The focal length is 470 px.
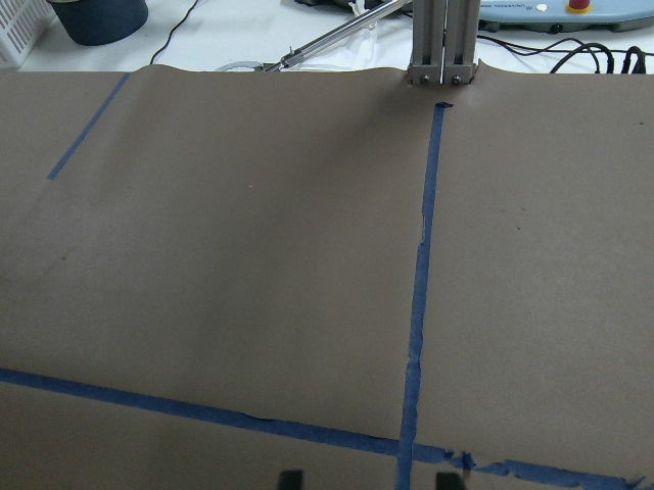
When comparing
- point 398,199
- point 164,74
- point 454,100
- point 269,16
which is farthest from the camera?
point 269,16

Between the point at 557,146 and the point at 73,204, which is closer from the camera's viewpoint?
the point at 557,146

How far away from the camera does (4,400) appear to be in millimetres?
353

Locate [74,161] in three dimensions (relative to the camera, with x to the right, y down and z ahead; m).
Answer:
(-0.278, -0.089, 0.516)

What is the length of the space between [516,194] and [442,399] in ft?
0.640

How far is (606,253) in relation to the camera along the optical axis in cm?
36.2

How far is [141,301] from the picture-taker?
0.391m

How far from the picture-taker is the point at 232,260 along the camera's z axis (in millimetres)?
405

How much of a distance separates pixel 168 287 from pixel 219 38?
60.6 cm

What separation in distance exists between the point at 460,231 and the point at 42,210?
0.406m

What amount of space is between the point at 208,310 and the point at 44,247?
19.1 cm

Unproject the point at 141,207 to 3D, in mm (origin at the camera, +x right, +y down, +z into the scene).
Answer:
(-181, -35, 459)

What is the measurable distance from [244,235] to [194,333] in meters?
0.098

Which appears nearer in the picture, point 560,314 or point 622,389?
point 622,389

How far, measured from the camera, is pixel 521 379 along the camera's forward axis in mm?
313

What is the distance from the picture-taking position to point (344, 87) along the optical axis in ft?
1.752

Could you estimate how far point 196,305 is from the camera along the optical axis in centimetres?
38.2

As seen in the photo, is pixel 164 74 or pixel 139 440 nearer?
pixel 139 440

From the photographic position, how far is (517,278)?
14.14 inches

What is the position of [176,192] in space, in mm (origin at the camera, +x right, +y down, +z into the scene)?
(-150, -50, 466)

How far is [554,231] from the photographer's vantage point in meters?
0.380

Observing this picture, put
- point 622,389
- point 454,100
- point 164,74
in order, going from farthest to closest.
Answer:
point 164,74, point 454,100, point 622,389

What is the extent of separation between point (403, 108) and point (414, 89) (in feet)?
0.112
